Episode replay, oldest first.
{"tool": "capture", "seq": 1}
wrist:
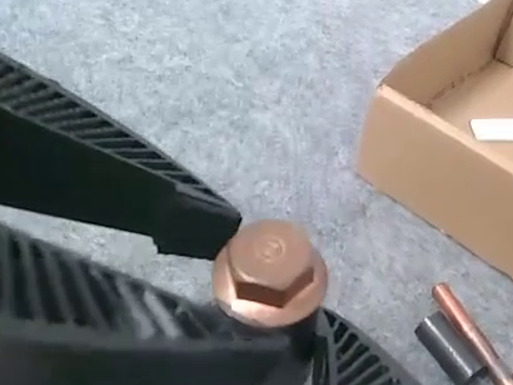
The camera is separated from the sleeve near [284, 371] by 11.9 cm.
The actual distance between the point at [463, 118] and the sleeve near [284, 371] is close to 31.7 cm.
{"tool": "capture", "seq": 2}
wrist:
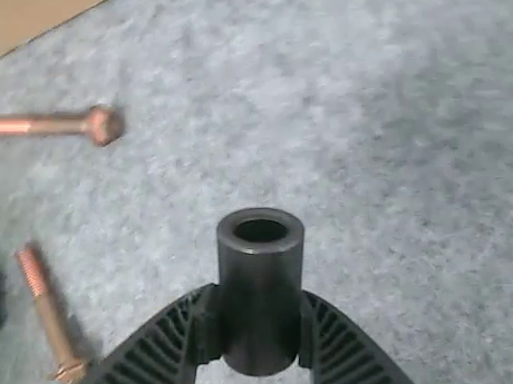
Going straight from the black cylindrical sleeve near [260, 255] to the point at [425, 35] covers 18.0 cm.
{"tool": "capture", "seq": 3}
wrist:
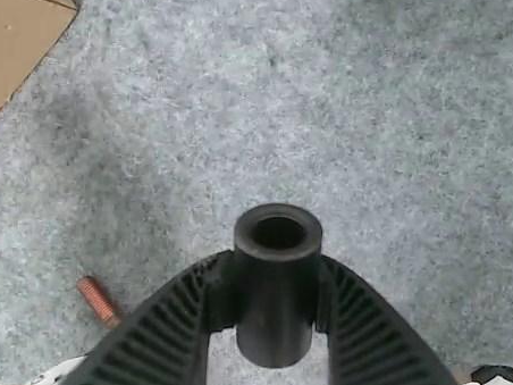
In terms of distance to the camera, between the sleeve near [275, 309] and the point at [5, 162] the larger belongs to the point at [5, 162].
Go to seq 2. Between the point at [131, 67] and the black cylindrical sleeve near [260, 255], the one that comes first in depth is the black cylindrical sleeve near [260, 255].
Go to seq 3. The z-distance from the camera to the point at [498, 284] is 23.6 cm.
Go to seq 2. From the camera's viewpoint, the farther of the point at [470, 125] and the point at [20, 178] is the point at [20, 178].
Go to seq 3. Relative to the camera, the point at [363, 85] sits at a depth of 24.6 cm.
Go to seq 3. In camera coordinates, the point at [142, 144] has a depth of 28.4 cm.
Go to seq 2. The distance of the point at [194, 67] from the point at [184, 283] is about 11.0 cm.
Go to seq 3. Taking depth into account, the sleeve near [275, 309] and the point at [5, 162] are 24.9 cm apart.
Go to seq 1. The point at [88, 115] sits 11.5 cm from the camera.
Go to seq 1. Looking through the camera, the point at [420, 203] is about 32.3 cm away.
